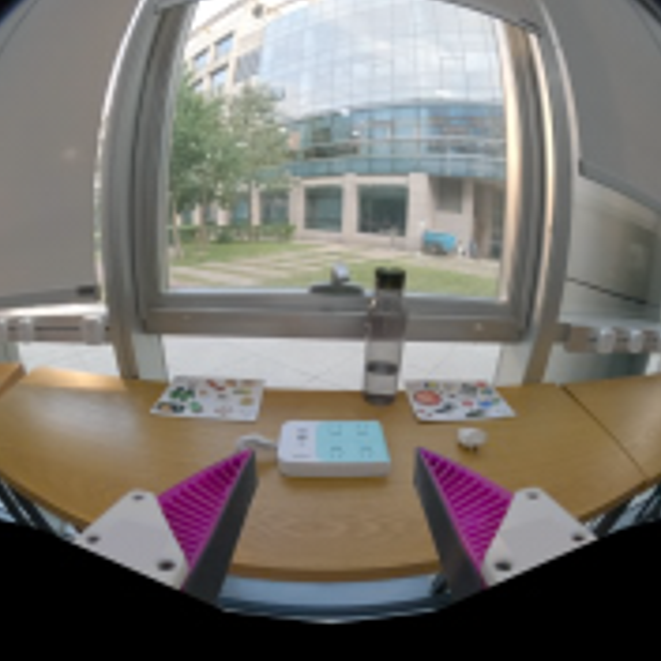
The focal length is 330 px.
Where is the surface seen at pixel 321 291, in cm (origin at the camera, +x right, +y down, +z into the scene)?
(-2.0, -8.4, 69.3)

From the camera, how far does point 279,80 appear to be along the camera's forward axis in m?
0.567

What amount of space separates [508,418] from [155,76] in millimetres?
1042

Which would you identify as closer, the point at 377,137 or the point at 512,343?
the point at 377,137

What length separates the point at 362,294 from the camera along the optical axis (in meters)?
0.697

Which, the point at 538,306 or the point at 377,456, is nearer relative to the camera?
the point at 377,456

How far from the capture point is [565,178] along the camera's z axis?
516 mm

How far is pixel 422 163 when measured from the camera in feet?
2.094

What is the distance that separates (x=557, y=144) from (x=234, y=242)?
76.4 cm

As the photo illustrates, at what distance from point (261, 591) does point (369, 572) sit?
2.965 feet

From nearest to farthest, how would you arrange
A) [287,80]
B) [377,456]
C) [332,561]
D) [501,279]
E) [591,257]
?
[332,561] → [377,456] → [287,80] → [501,279] → [591,257]

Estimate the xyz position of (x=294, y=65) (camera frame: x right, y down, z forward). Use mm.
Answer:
(-81, -594, 553)

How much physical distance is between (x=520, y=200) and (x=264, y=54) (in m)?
0.679

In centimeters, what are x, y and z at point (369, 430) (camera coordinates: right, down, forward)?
(6.1, 15.4, 49.2)

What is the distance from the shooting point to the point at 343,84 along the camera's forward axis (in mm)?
575

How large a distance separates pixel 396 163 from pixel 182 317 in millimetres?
578

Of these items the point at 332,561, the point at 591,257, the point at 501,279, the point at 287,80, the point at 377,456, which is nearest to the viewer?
the point at 332,561

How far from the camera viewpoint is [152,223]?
616 mm

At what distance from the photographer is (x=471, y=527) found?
8.4cm

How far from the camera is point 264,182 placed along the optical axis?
65.3 cm

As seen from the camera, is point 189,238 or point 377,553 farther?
point 189,238

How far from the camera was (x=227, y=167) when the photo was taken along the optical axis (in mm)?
636

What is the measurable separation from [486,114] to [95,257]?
0.938m
